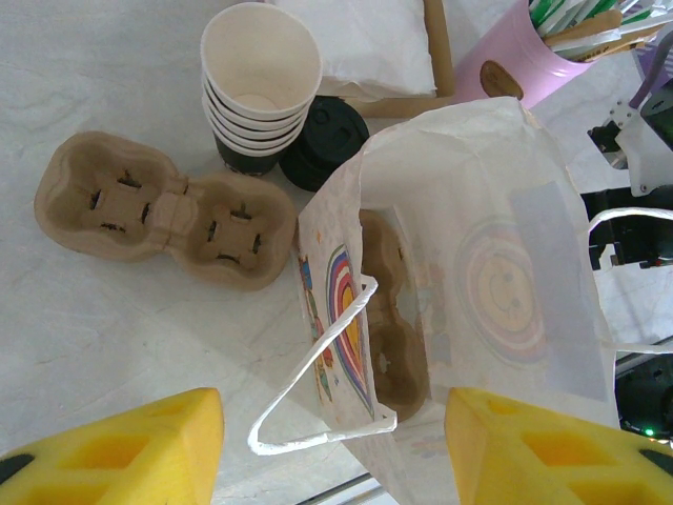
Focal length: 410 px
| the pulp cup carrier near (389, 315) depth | 16.7 inches. |
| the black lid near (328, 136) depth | 16.4 inches. |
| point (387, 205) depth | 17.6 inches. |
